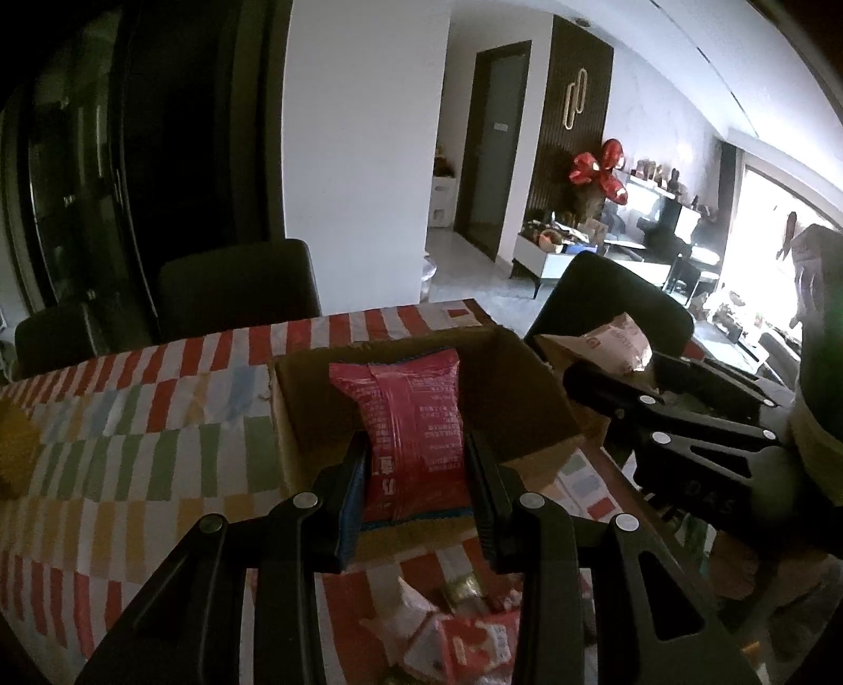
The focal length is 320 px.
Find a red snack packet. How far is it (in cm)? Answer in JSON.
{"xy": [408, 400], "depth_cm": 11.6}
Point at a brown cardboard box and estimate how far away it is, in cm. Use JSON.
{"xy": [513, 400], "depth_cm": 32.9}
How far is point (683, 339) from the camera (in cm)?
52.7
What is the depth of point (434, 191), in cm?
318.6
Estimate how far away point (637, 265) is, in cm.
243.6
